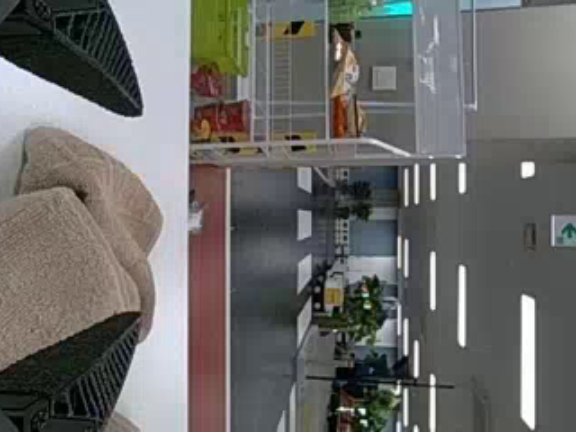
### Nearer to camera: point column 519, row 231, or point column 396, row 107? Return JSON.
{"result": "point column 396, row 107"}

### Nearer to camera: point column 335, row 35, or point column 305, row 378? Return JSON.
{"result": "point column 335, row 35"}

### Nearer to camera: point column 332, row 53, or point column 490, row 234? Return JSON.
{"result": "point column 332, row 53"}

